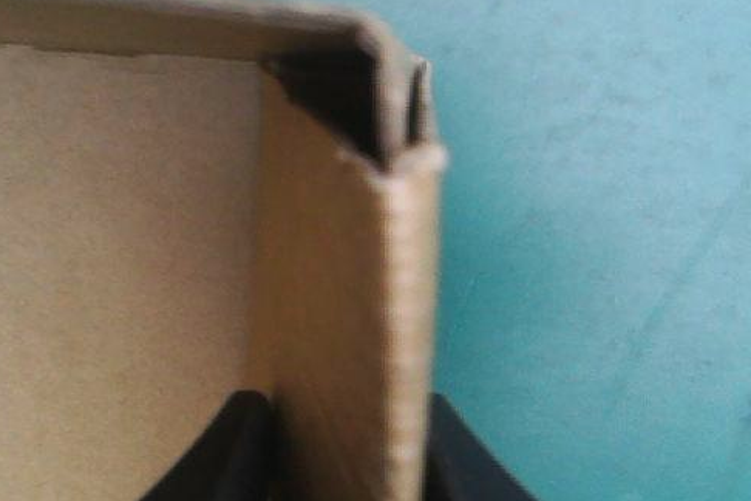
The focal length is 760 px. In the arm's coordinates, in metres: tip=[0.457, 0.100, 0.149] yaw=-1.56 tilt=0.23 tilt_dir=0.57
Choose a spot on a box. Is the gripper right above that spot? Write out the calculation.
Box: pixel (130, 204)
Going straight down, the gripper lands at: (366, 336)
Error right in the image: about -0.046 m
Error up in the image: about 0.033 m
Image right, in the arm's axes = (cos(yaw), sin(yaw)) = (cos(-1.56), sin(-1.56)) = (0.011, -1.000)
Image up, in the arm's axes = (-sin(yaw), cos(yaw)) = (1.000, 0.011)
Move = error right * image right + error up * image up = -0.046 * (0.011, -1.000) + 0.033 * (1.000, 0.011) = (0.032, 0.046) m
Target = tip + move = (0.457, 0.100) + (0.032, 0.046) = (0.489, 0.146) m
Length of the move = sqrt(0.032^2 + 0.046^2) = 0.056 m
Lined up (within 0.02 m)? 0.056 >= 0.02, so no
